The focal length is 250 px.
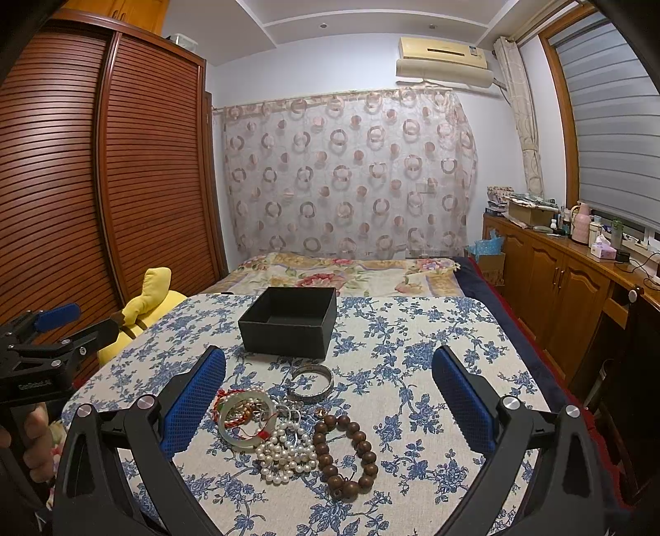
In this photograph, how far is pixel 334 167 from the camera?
2050mm

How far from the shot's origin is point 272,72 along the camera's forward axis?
1783 mm

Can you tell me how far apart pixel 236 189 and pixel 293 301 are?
214.2 cm

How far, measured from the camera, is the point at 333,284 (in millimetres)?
1310

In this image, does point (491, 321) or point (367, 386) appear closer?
point (367, 386)

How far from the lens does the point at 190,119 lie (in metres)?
1.06

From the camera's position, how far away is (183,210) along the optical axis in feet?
3.73

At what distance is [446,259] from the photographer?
146.7 centimetres

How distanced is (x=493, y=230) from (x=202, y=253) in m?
2.17

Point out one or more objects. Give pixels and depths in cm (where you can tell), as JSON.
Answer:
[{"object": "pale jade bangle", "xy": [246, 419]}, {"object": "bed", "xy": [342, 274], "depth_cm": 141.3}, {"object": "pearl strand", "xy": [287, 454]}, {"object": "silver bangle", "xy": [310, 382]}, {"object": "open black box", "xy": [289, 322]}, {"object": "slatted wooden wardrobe", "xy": [103, 177]}]

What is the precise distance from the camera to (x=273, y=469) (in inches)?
7.43

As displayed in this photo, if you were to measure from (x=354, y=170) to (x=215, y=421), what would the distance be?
83.79 inches

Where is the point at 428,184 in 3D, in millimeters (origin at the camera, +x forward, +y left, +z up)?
(1957, -856, 809)

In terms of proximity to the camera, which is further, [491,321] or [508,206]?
[508,206]

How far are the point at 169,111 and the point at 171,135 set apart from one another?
13.4 cm

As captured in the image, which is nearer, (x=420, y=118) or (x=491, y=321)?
(x=491, y=321)

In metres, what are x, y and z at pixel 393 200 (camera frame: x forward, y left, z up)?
(2.077, -0.559, 0.672)

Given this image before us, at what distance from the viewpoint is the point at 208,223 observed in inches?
54.30
